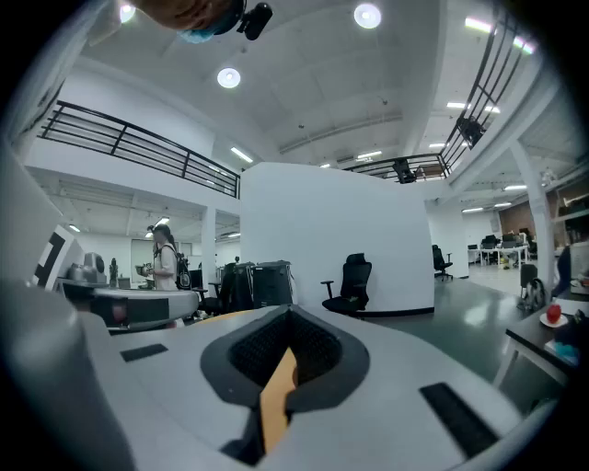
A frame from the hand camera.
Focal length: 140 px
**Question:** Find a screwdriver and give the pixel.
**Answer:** not in the image

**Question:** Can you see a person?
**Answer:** yes

